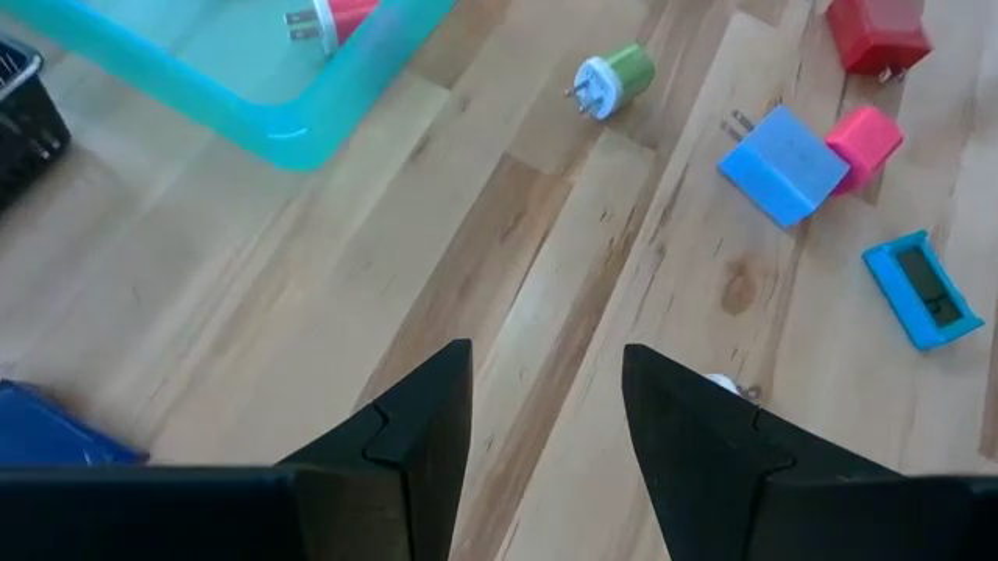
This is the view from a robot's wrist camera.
<question>If the camera image were accidentally flipped horizontally once, which side of the gripper would the small pink block near (864, 139) be on, left or right?</question>
<answer>left</answer>
<question>To get farther from the blue block near (782, 164), which way should the gripper slide sideways in the camera's view, left or right?</question>
<answer>left</answer>
<question>To come at the small pink block near (864, 139) from its side facing away from the gripper, should you approach it from its right or left, in the camera's view?</question>
<answer>right</answer>
